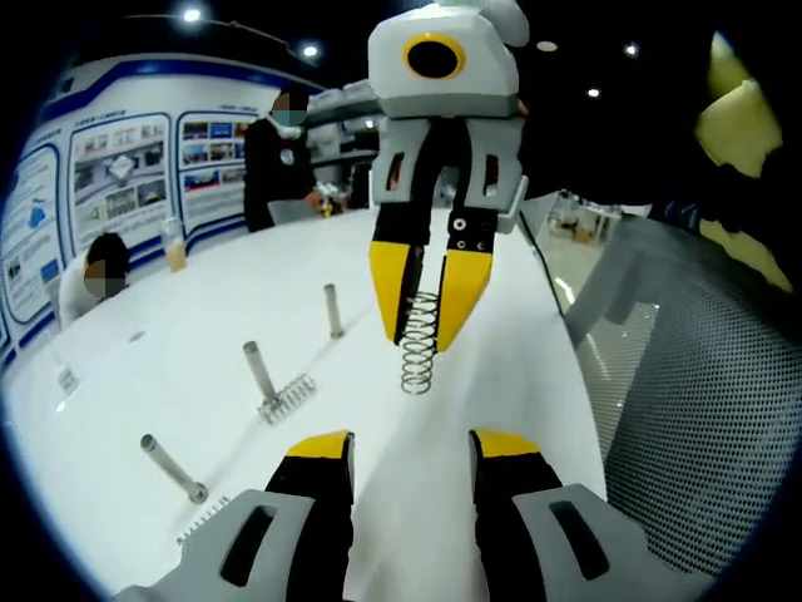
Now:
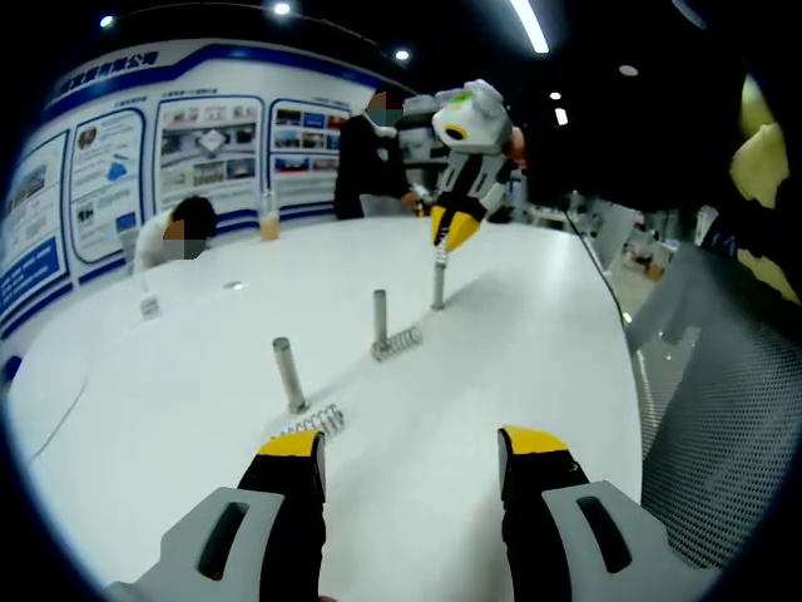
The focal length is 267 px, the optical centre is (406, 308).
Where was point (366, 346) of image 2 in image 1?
[258, 403]
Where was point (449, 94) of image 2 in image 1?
[357, 86]
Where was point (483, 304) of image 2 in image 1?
hidden
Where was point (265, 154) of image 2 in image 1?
[174, 174]
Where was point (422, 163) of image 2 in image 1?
[332, 160]
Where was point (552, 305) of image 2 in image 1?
hidden
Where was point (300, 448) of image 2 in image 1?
on the gripper
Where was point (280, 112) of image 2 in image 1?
[186, 126]
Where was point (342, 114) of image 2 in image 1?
[250, 120]
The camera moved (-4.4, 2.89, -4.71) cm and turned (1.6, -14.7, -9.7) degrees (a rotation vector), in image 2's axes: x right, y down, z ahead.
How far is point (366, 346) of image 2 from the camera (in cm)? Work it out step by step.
Match in image 1: (258, 403)
Lens distortion: too large to triangulate
Depth ~ 25.6 cm
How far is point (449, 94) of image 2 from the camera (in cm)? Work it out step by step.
Match in image 1: (357, 86)
Lens distortion: too large to triangulate
Depth ~ 191.3 cm
